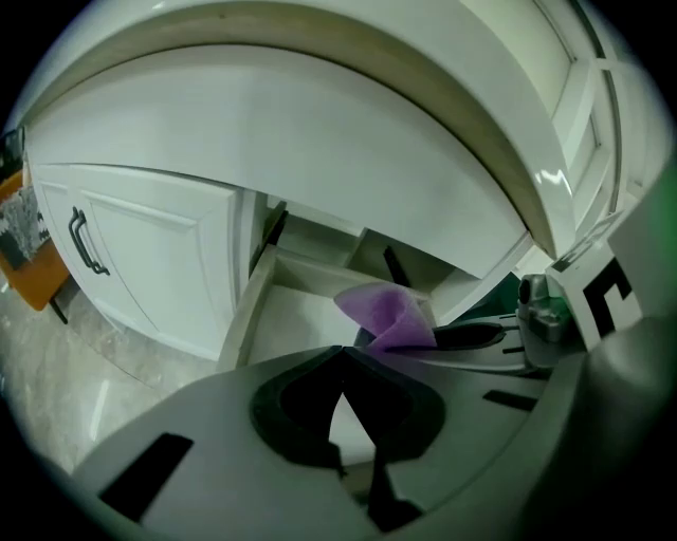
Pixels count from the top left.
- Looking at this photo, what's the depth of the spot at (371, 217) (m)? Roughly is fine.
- 0.12 metres.
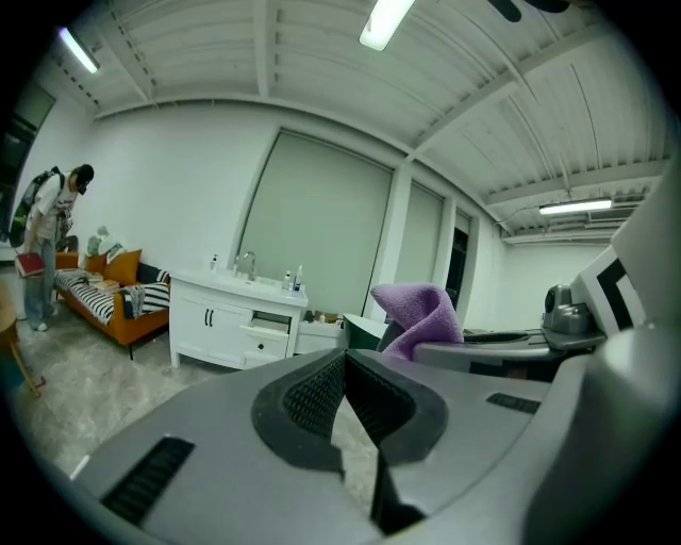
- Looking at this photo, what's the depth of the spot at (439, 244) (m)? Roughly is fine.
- 2.30 metres.
